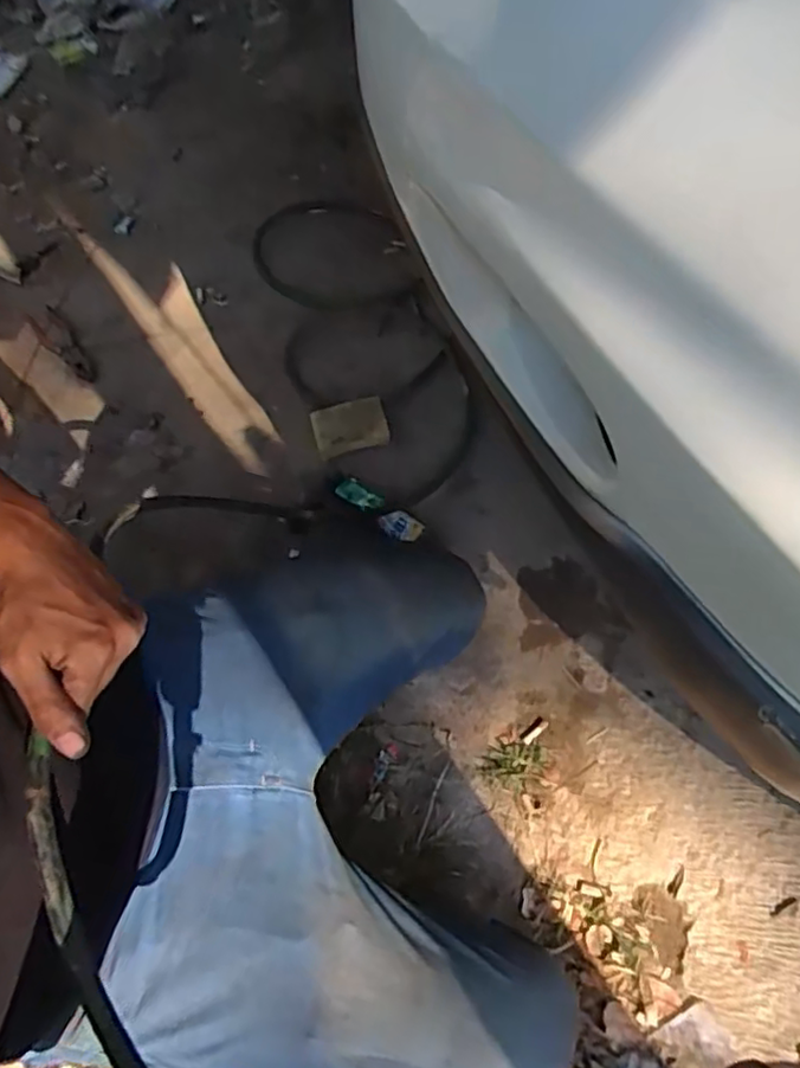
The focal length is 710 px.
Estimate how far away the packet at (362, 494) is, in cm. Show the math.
Opposite edges: (339, 481), (382, 508)
Real size: about 7.2 cm
Size in pixels = sqrt((382 - 339)^2 + (508 - 481)^2) = 51 px
Distance = focal length * real size / size in pixels = 710 * 7.2 / 51 = 100.2 cm
